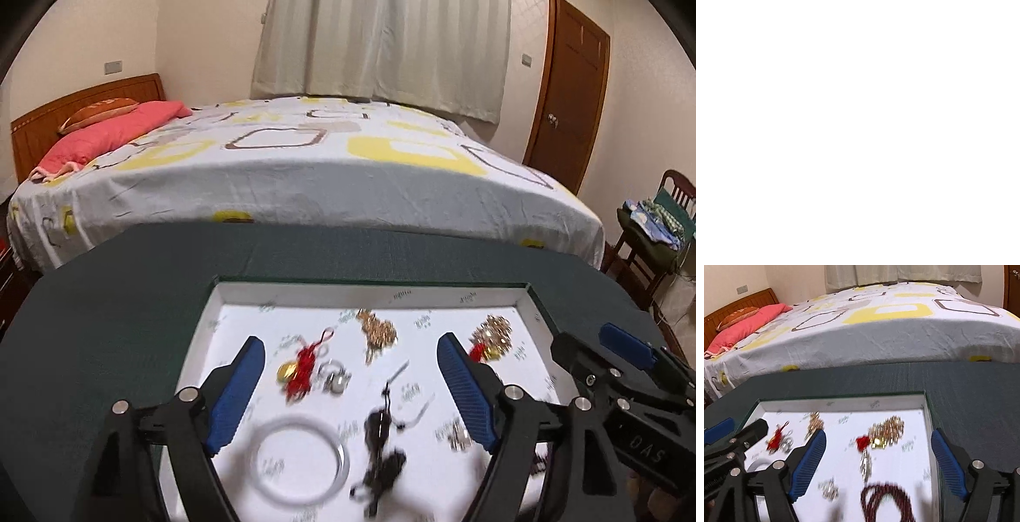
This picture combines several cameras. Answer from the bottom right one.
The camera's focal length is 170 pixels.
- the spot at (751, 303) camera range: 55.9 inches.
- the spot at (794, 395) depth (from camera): 15.1 inches.
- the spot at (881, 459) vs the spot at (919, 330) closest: The spot at (881, 459).
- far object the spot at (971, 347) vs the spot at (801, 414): The spot at (971, 347).
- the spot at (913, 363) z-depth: 15.0 inches.
